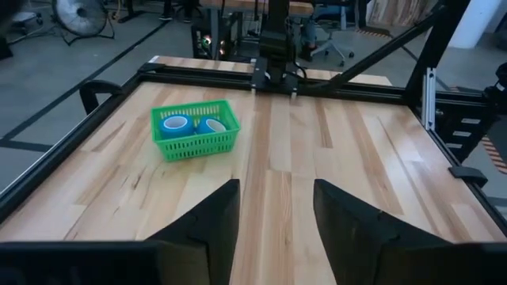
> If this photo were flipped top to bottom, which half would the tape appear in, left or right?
Left.
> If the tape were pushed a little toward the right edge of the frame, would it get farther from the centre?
No.
